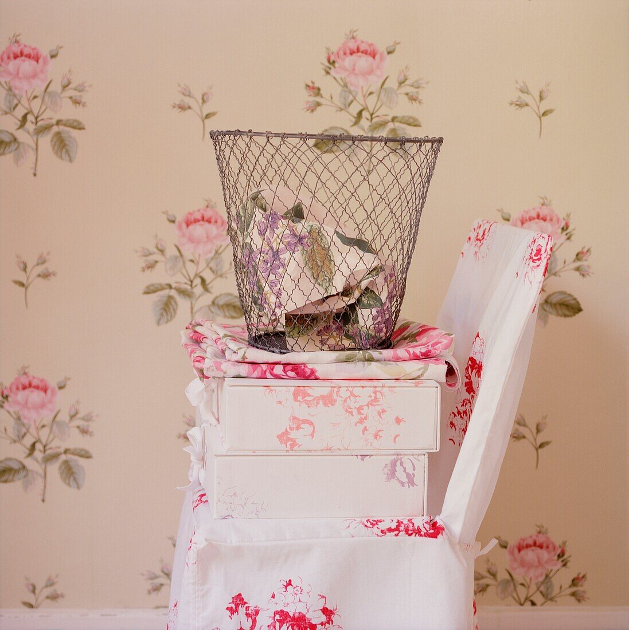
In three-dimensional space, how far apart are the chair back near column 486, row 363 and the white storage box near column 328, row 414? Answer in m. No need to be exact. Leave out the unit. 0.2
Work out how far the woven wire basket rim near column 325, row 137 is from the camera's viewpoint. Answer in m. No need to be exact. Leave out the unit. 1.5
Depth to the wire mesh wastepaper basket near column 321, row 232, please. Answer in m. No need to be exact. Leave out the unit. 1.6
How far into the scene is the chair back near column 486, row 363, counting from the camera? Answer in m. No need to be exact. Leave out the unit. 1.5
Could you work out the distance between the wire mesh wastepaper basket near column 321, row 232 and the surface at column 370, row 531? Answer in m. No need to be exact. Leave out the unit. 0.4
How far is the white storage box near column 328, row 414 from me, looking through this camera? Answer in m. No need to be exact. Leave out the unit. 1.5
